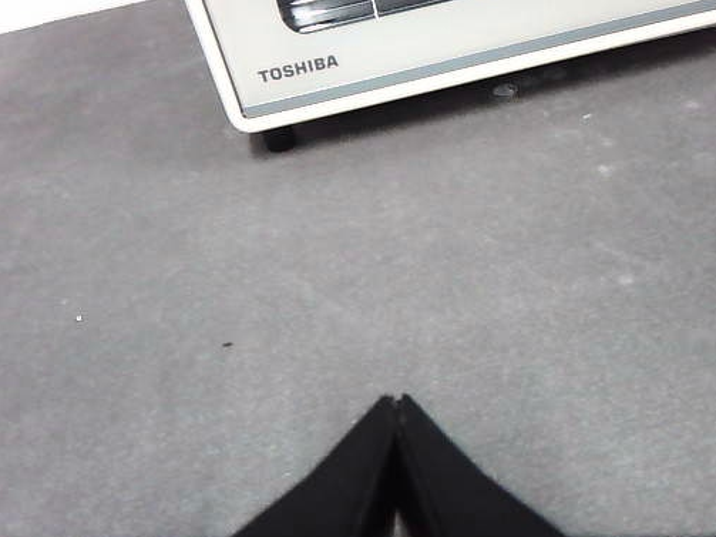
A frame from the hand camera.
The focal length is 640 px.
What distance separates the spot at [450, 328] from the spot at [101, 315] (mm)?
Around 164mm, point to point.

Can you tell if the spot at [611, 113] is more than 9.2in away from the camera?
yes

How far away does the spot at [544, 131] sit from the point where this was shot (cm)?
Depth: 35.5cm.

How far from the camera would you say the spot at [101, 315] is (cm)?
About 30.9cm.

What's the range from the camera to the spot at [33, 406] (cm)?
Depth: 27.2cm.

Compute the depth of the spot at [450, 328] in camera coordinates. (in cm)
Depth: 25.8cm.

